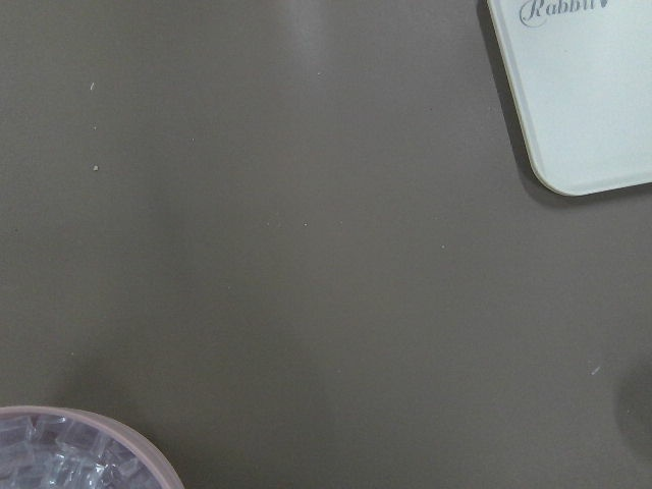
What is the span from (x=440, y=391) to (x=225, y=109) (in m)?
0.287

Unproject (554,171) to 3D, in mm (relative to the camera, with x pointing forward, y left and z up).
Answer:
(397, -191, 63)

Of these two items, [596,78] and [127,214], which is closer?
[127,214]

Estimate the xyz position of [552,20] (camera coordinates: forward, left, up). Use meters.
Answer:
(0.419, -0.201, 0.201)

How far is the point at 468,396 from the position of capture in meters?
0.368

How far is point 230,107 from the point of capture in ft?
1.303

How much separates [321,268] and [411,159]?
11.9 centimetres

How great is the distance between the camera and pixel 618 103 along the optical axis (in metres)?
0.410

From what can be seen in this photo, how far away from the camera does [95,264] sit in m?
0.373

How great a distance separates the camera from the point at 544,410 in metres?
0.369

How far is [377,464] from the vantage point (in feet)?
1.176

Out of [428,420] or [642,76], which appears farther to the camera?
[642,76]

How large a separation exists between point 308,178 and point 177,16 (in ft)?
0.600

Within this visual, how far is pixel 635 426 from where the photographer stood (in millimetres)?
369

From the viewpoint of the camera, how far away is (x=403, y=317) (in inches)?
14.80

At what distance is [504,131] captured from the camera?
403mm

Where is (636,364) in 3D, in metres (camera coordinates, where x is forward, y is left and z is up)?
(0.377, -0.247, -0.093)

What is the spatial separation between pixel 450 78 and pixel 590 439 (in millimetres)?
313

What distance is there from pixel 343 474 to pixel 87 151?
32.6 centimetres

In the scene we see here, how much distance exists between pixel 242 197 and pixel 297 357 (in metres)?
0.135

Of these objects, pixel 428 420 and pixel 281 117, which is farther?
pixel 281 117
